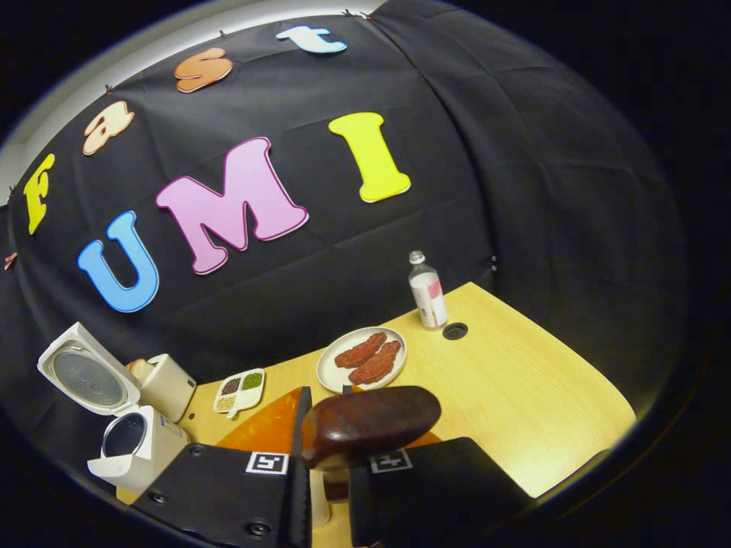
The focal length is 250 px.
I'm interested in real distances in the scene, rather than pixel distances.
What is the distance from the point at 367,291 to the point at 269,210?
1.233 ft

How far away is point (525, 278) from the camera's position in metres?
0.705

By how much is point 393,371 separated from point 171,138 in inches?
33.68

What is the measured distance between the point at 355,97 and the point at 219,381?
105.4 cm

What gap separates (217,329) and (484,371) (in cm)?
68.9

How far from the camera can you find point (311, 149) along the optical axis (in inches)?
22.16

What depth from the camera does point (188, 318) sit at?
570 mm

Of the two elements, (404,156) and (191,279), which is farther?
(404,156)

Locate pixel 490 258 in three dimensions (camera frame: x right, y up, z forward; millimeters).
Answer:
(472, 67, 829)

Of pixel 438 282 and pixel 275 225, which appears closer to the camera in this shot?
pixel 438 282

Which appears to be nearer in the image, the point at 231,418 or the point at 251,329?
the point at 231,418

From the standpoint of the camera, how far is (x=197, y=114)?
1.351ft

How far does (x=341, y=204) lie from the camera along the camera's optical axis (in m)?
0.627

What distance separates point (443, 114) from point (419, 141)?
0.192 meters

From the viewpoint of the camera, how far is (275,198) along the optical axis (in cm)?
56.7

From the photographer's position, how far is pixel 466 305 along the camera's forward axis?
538 millimetres

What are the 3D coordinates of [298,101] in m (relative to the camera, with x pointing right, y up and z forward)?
(-0.161, 0.561, 0.510)

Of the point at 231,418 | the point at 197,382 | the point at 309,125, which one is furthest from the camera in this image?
the point at 197,382

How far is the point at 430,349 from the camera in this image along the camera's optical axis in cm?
46.0

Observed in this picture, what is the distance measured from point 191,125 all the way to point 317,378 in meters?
0.801

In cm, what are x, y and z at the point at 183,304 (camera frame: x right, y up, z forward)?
(-51.7, -9.9, 55.5)

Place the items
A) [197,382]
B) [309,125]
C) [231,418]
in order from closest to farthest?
[231,418] < [309,125] < [197,382]

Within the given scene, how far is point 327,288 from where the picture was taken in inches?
26.59
